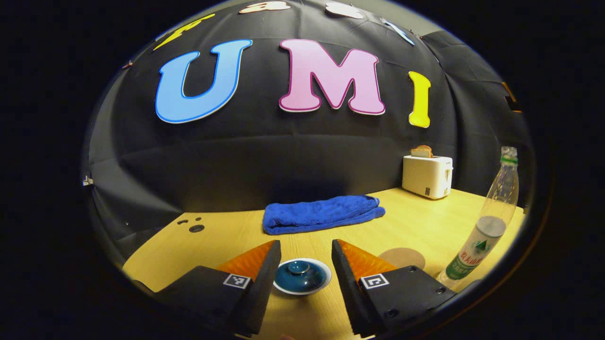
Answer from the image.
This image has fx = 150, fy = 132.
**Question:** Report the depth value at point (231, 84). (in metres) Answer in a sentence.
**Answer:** Along the camera's viewing axis, point (231, 84) is 0.310 m out.

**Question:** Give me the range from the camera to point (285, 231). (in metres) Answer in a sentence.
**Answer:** The range from the camera to point (285, 231) is 0.357 m.

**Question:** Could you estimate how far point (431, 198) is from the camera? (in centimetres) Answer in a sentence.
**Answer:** Point (431, 198) lies at roughly 41.4 cm from the camera.

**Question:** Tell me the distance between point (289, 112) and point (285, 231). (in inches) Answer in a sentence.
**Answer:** The distance separating point (289, 112) and point (285, 231) is roughly 14.2 in.

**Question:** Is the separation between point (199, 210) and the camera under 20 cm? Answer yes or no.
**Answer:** No

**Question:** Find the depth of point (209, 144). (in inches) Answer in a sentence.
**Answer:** Along the camera's viewing axis, point (209, 144) is 14.5 in out.

